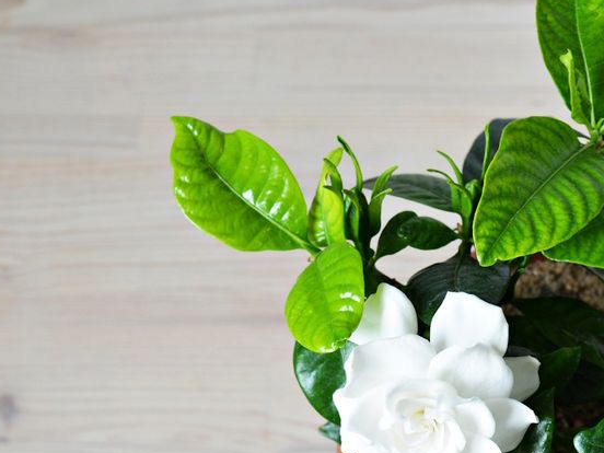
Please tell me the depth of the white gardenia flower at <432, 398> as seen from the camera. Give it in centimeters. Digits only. 39.7
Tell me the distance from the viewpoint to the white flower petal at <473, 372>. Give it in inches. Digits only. 15.7
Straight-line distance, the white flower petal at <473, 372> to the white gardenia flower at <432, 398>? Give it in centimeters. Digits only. 1.4
